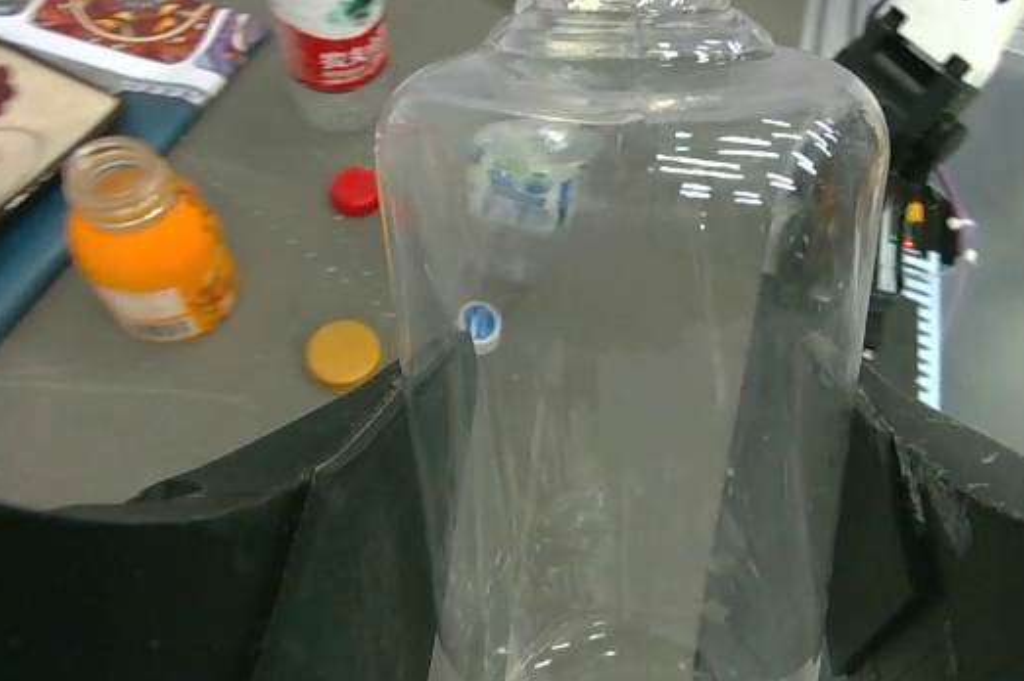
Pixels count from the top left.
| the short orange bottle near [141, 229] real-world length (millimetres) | 114 |
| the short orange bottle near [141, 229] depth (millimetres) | 346 |
